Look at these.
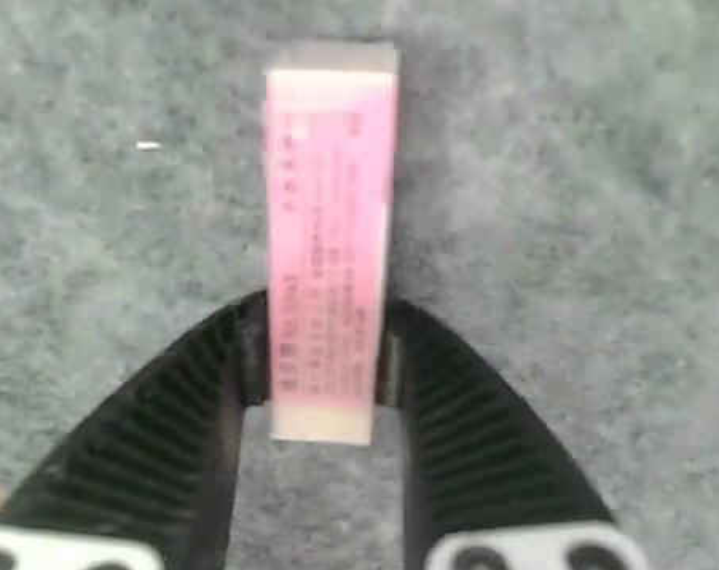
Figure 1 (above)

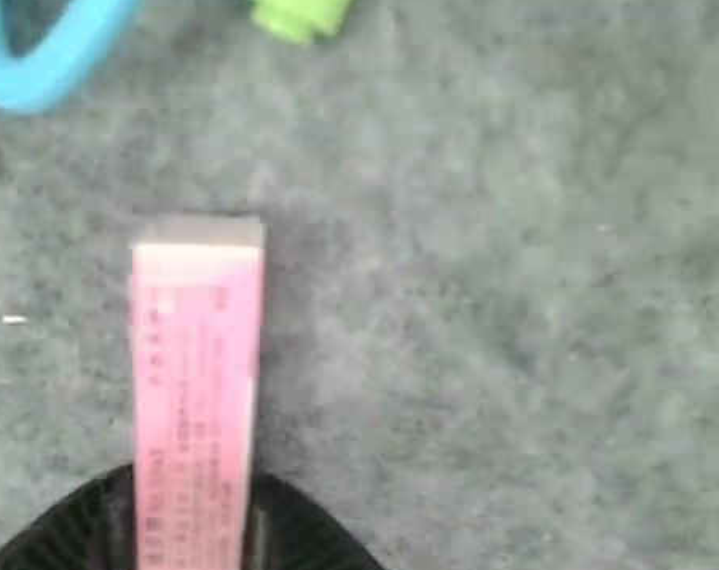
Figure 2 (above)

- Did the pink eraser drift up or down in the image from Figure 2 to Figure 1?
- up
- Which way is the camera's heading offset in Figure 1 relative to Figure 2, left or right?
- left
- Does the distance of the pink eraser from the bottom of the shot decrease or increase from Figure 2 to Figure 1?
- increase
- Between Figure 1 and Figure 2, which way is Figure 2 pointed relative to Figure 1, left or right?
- right
